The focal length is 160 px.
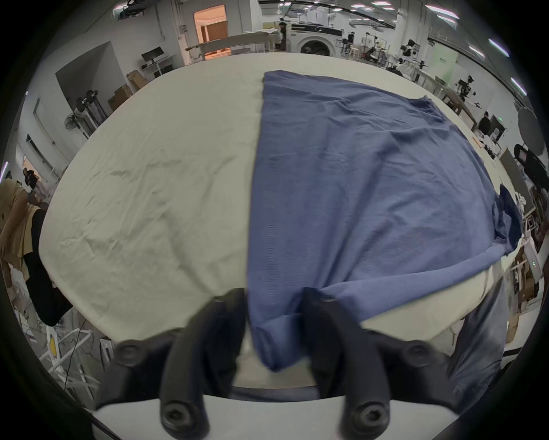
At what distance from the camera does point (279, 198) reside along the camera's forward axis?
0.142m

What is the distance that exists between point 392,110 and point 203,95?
396 millimetres

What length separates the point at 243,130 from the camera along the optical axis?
0.179m

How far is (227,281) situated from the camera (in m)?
0.122

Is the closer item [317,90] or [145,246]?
[145,246]

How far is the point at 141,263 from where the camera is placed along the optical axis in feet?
0.385

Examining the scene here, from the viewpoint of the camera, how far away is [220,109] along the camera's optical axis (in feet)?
0.683

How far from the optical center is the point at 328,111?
0.661 feet

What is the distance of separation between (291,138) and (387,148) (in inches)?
4.88

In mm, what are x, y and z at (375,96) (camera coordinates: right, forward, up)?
(227, 249, 280)

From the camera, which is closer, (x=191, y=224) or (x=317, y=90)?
(x=191, y=224)

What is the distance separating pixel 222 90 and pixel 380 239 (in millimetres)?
370

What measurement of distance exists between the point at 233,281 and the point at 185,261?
4.5 centimetres

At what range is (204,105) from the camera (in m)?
0.221

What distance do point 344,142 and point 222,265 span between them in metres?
0.187

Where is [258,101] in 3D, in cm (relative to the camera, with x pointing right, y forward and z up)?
(-2.7, 21.6, 19.2)

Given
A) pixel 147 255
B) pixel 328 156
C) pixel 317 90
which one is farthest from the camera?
pixel 317 90

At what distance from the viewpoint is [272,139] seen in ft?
0.557

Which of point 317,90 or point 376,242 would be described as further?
point 317,90

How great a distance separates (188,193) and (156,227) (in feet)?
0.151

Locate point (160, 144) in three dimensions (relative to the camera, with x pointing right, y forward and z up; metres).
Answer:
(-0.163, 0.177, 0.108)

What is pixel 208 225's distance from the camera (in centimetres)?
13.0

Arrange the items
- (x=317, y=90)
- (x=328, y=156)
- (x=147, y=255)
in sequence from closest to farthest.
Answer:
1. (x=147, y=255)
2. (x=328, y=156)
3. (x=317, y=90)
